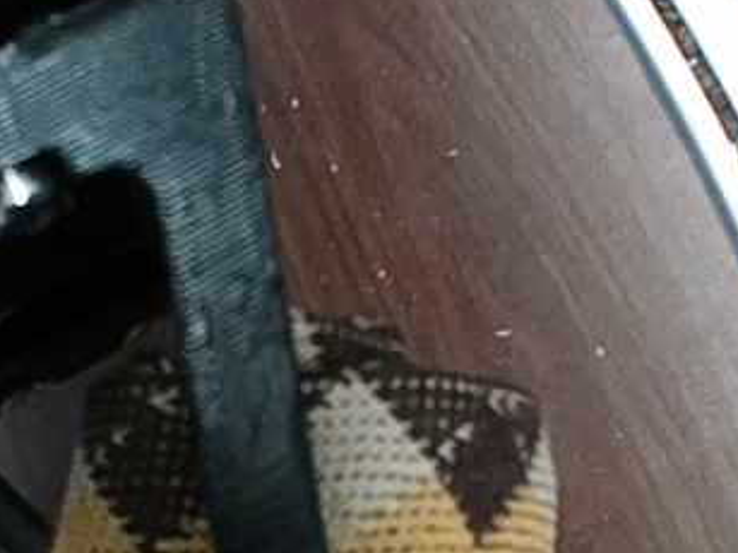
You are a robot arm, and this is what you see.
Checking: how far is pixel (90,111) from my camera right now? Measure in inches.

It's about 2.3 in away.

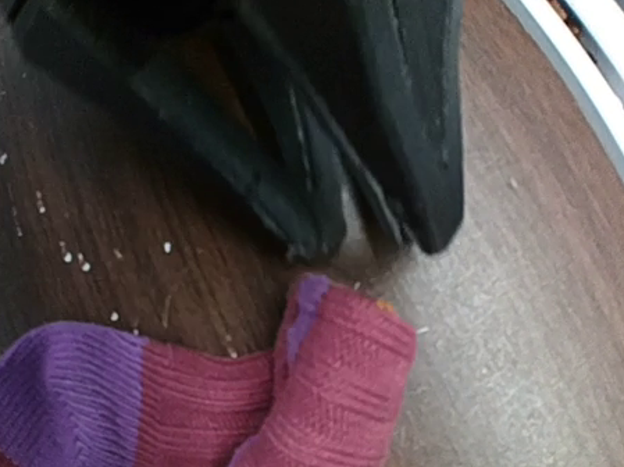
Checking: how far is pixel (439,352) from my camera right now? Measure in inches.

It's about 4.1 in away.

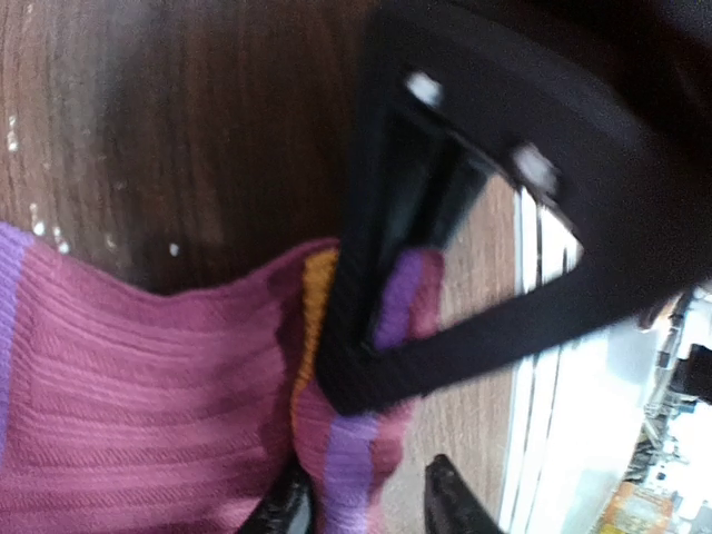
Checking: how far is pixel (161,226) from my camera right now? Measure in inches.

It's about 2.6 in away.

